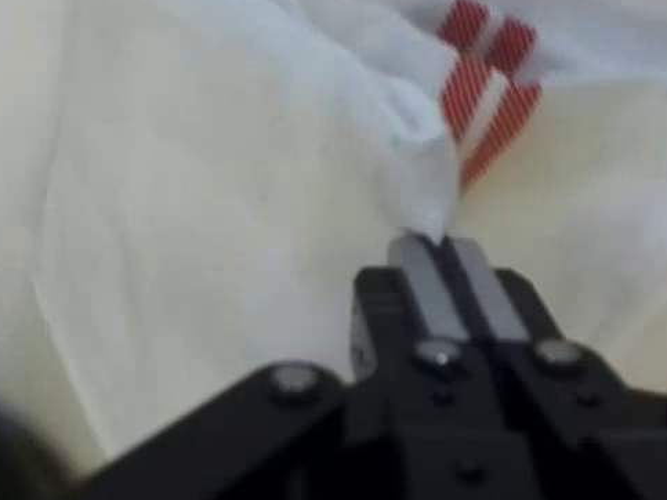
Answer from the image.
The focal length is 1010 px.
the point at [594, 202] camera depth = 31.1 centimeters
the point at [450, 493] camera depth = 9.7 centimeters
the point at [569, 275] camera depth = 32.3 centimeters
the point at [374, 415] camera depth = 12.7 centimeters
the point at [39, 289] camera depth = 33.6 centimeters
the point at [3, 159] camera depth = 31.9 centimeters
